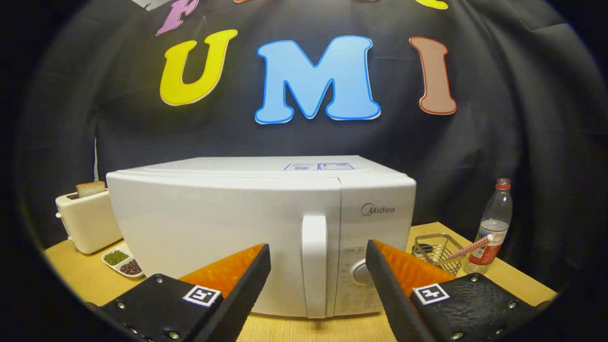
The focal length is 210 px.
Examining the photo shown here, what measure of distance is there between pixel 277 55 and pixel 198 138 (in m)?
0.360

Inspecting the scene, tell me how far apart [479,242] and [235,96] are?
2.159 ft

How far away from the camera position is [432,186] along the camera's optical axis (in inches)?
19.27

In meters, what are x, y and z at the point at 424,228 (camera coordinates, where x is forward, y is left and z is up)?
(0.477, -0.328, -0.185)

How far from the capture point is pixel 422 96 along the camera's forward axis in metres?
0.472

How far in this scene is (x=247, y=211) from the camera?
0.166 meters

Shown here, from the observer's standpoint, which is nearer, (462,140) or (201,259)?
(201,259)

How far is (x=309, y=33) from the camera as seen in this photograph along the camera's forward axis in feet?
1.597

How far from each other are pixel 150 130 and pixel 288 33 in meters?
0.569

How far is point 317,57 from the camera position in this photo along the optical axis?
49.4 centimetres

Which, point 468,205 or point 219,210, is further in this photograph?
point 468,205

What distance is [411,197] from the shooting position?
155 mm

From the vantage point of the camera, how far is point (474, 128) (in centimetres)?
44.9

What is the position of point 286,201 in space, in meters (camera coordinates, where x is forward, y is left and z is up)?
(0.162, 0.014, -0.028)

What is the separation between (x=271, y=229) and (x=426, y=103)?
0.549m

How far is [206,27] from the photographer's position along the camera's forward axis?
51.1 centimetres

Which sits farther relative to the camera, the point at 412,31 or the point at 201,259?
the point at 412,31

